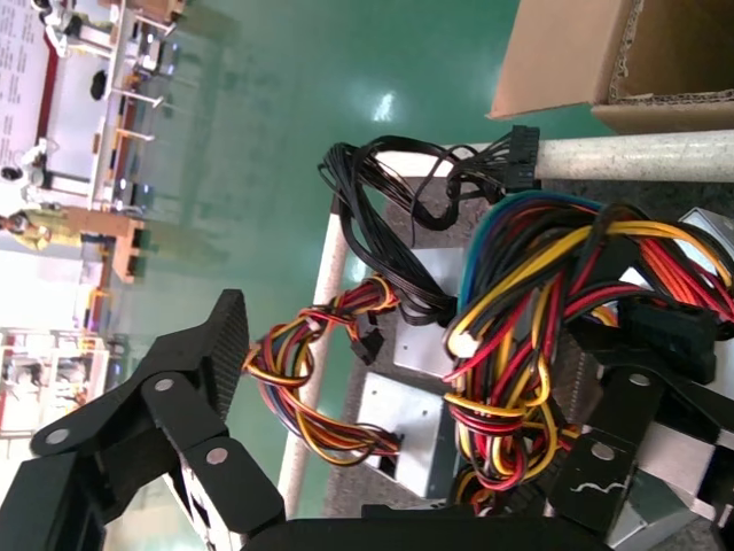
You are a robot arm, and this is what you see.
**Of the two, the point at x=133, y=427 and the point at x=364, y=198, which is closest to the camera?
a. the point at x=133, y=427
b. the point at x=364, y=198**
a

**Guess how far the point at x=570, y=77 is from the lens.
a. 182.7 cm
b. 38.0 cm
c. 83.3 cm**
b

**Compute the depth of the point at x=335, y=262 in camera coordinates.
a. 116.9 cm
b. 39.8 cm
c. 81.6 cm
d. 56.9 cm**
d

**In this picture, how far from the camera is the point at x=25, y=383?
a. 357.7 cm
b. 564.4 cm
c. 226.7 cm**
b

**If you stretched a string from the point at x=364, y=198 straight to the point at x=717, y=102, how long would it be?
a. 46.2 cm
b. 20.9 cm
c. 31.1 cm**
b

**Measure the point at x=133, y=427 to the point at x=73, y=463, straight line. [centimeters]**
1.8 cm

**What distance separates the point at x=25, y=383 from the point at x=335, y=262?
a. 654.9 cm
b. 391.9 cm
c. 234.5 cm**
a

